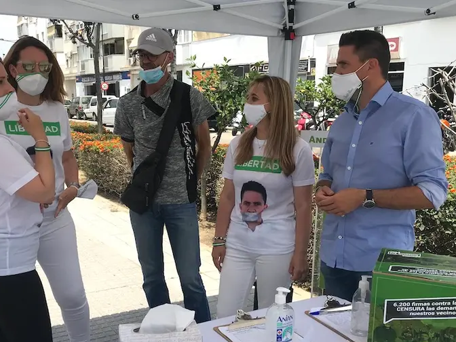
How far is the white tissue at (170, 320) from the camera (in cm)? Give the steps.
Edge pixels: (140, 325), (195, 321)
Actual span: about 16.9 cm
Span in the image = sqrt((195 - 140)^2 + (325 - 321)^2) = 55 px
Focal length: about 470 px
Distance from the camera = focal length * actual span / span in the image = 470 * 16.9 / 55 = 144.4 cm
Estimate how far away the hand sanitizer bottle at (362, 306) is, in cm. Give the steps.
Edge pixels: (362, 275), (358, 336)
Actual span: about 20.8 cm
Span in the image = sqrt((362 - 358)^2 + (336 - 275)^2) = 61 px
Distance from the camera = focal length * actual span / span in the image = 470 * 20.8 / 61 = 160.3 cm
